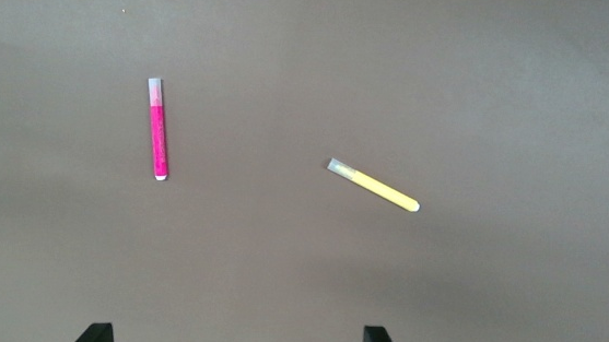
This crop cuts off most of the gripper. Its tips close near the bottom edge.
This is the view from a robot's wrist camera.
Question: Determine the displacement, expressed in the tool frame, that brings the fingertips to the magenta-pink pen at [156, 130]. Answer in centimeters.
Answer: You'd move 13.5 centimeters left, 8.1 centimeters up and 40.0 centimeters forward.

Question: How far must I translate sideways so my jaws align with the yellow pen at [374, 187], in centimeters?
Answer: It's 14.9 centimeters right.

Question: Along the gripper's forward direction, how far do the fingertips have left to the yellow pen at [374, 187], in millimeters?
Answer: Close to 395 millimeters.

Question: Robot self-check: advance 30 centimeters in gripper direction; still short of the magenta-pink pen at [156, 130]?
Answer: yes

